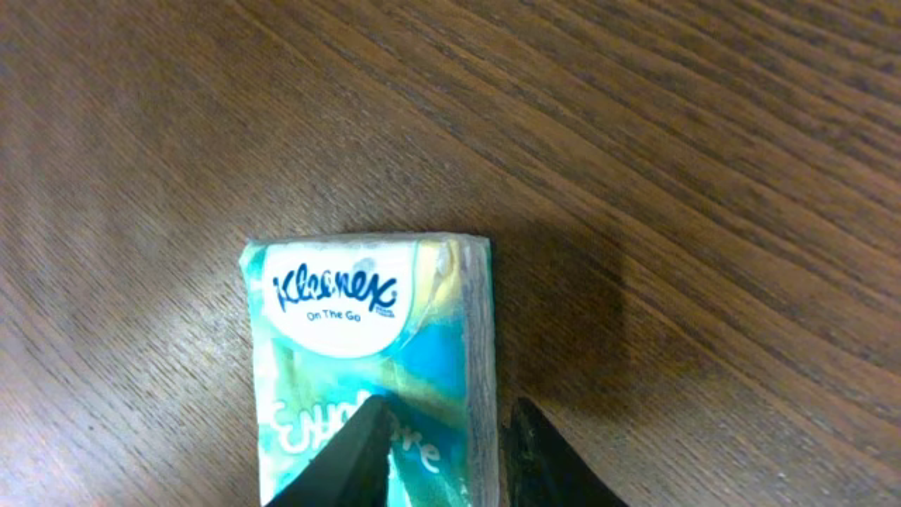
From the look of it, the tissue pack at [369, 351] is 9 centimeters from the camera.
To line up on the tissue pack at [369, 351], the camera view shows the gripper should go up.
The lateral correction needed for the tissue pack at [369, 351] is to the left.
